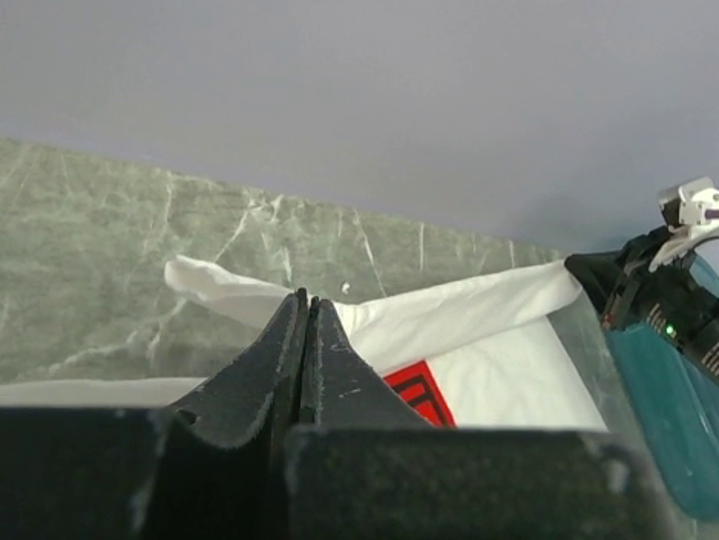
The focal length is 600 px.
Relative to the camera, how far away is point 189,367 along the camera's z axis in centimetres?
42.3

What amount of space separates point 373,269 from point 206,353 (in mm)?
200

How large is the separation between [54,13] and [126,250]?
0.547 feet

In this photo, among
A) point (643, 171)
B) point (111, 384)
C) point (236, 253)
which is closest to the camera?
point (111, 384)

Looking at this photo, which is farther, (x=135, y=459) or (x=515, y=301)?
(x=515, y=301)

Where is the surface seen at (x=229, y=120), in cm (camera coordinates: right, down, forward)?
(-10.1, -11.6, 45.6)

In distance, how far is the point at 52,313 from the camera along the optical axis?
38.2cm

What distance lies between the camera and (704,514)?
2.287 feet

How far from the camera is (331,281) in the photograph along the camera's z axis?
1.775 feet

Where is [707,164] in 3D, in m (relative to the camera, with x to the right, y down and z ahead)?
(0.396, -0.120, 0.688)

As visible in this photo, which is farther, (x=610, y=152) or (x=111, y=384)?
(x=610, y=152)

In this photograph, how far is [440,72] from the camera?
458 mm

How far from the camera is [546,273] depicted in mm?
646

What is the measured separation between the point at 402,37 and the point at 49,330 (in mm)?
308

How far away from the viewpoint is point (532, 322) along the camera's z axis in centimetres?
69.3

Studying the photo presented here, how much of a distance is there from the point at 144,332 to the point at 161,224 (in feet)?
0.298

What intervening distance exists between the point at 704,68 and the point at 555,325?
0.323m

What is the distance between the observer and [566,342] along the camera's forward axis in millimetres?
722

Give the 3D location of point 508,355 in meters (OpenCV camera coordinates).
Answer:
(0.154, 0.088, 0.634)

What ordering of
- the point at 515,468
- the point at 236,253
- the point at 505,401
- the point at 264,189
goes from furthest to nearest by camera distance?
the point at 505,401
the point at 264,189
the point at 236,253
the point at 515,468

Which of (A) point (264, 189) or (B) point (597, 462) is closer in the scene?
(B) point (597, 462)

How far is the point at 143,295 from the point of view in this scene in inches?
16.72

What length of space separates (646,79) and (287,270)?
35.1 centimetres
